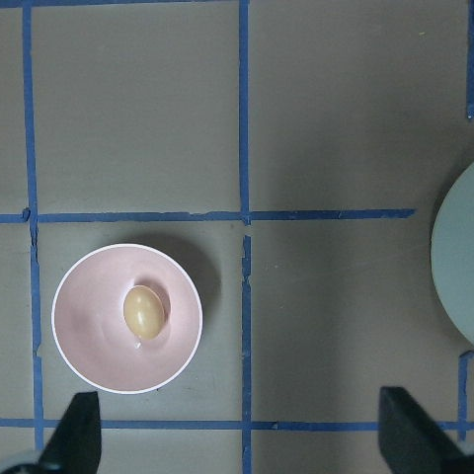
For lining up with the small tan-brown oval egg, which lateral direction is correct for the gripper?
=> Left
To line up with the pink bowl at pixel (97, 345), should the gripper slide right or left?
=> Left
